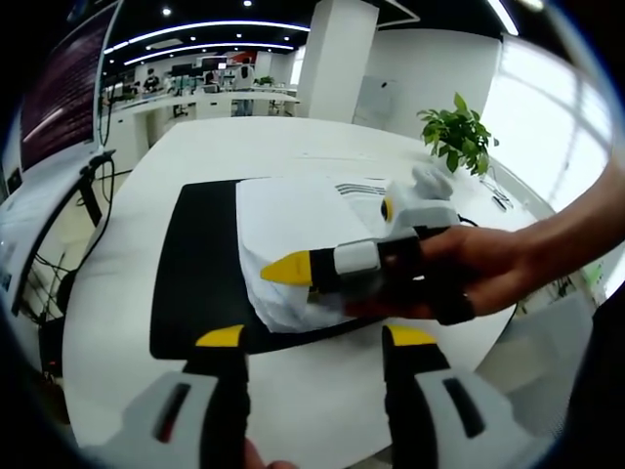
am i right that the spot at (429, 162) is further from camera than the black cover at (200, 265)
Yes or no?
yes
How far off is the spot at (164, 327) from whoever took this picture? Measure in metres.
About 0.150 metres from the camera.
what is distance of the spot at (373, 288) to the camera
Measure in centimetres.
It's about 16.3 centimetres away.
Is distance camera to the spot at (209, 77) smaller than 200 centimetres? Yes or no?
no
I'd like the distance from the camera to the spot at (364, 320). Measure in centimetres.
20.5 centimetres or so.
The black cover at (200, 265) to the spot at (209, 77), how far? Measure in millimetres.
Around 4783 millimetres.
